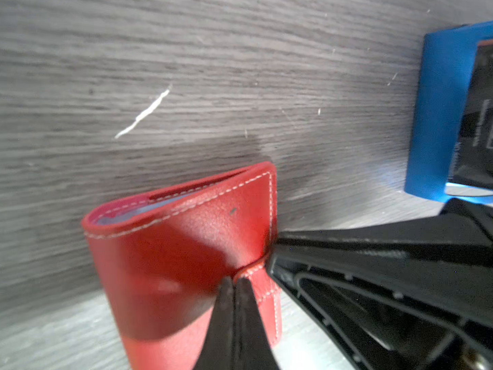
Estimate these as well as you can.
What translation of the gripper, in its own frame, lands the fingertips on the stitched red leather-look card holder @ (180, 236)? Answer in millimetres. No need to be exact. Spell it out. Left fifteen millimetres, up thirty-five millimetres, back five millimetres.
